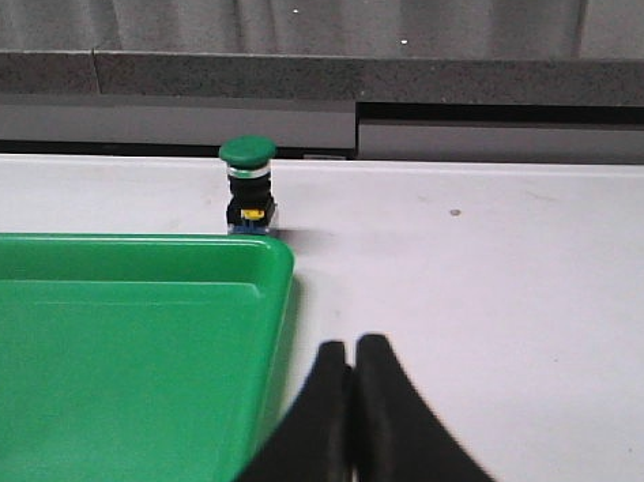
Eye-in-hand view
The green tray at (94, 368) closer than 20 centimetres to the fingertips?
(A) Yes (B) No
(B)
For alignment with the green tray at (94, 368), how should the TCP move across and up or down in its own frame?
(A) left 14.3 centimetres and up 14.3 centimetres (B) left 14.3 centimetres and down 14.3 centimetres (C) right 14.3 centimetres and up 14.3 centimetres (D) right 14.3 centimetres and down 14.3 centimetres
(B)
